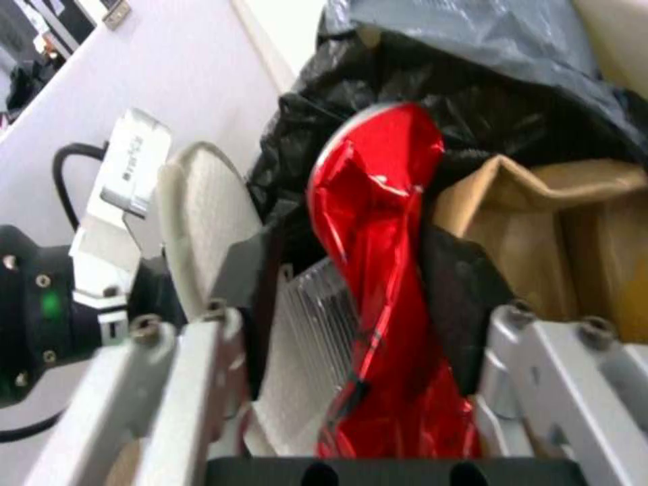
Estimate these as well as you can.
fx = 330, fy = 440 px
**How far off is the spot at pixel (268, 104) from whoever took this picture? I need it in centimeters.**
75.5 centimeters

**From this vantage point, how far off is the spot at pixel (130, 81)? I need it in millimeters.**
574 millimeters

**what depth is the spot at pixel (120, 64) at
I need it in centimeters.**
56.1 centimeters

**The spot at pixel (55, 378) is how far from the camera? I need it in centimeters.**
57.2 centimeters

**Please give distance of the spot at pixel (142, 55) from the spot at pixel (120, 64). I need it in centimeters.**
3.8 centimeters

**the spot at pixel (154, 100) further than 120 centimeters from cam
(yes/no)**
no

